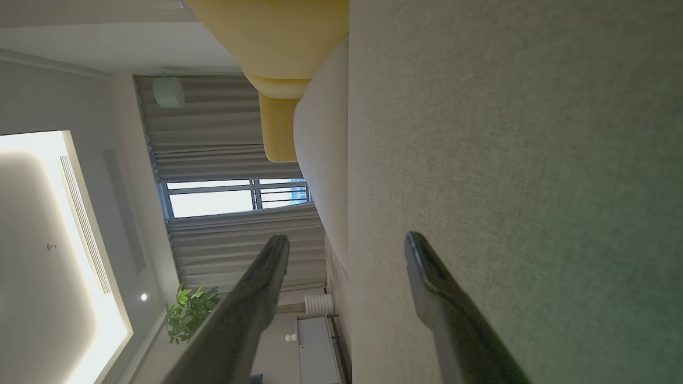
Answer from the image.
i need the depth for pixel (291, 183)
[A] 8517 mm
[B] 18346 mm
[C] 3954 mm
C

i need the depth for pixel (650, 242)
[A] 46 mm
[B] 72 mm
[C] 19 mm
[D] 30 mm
B

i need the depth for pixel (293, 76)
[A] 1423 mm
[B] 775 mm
A

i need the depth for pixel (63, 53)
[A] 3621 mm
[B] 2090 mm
B

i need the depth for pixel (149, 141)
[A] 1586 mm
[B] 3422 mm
B

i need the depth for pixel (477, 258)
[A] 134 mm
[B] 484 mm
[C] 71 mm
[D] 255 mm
A

